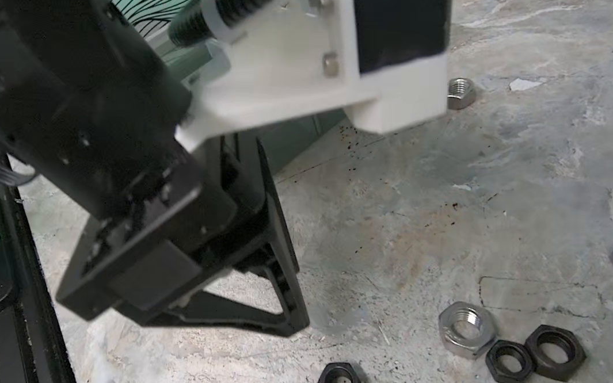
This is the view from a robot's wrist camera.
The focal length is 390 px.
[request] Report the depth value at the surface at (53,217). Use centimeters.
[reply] 38.0cm
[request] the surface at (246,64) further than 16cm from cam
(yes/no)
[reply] no
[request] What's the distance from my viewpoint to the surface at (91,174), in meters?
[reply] 0.114m
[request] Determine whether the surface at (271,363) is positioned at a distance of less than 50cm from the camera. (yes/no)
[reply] yes
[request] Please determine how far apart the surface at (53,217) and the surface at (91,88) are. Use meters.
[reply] 0.352m
